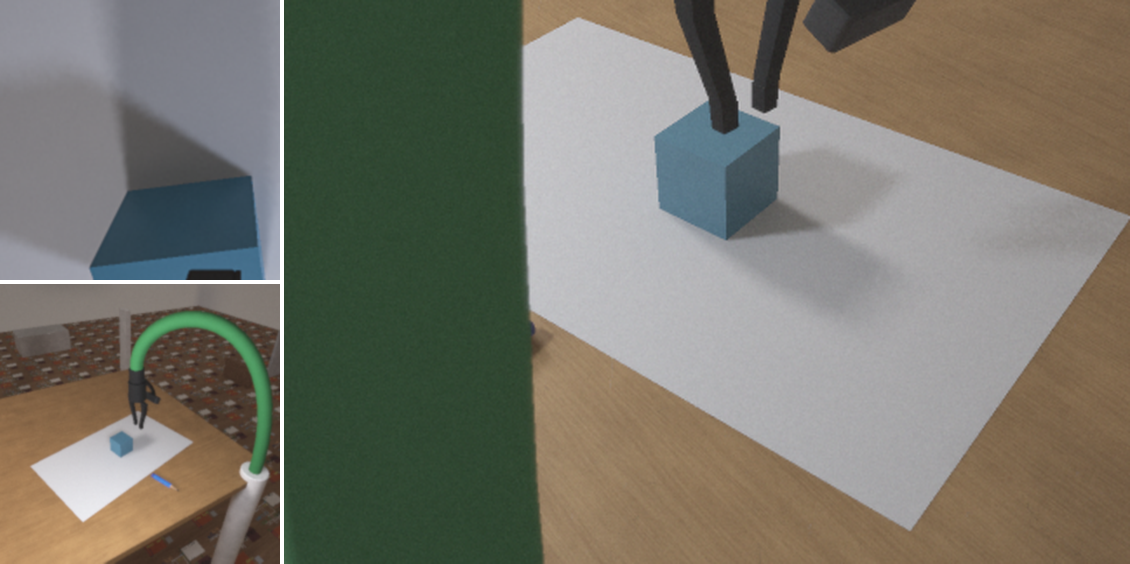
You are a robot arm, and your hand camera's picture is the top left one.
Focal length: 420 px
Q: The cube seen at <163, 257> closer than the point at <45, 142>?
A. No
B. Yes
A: B. Yes
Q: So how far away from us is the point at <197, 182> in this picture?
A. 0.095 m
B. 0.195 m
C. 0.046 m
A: B. 0.195 m
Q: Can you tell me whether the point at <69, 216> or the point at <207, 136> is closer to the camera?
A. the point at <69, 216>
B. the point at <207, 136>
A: B. the point at <207, 136>
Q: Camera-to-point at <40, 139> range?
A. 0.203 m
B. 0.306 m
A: A. 0.203 m
